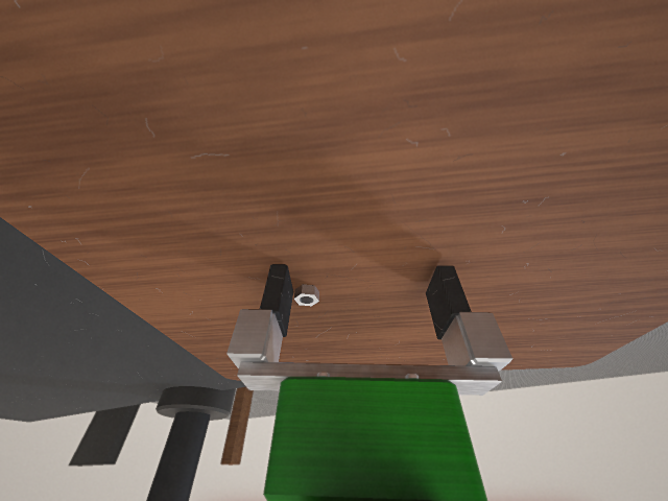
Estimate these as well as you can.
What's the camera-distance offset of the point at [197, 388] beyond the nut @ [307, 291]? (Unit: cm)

17

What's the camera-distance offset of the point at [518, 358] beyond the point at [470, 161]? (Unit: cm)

15

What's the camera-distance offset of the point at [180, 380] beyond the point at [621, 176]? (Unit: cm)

20

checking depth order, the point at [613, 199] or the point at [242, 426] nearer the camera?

point at [613, 199]

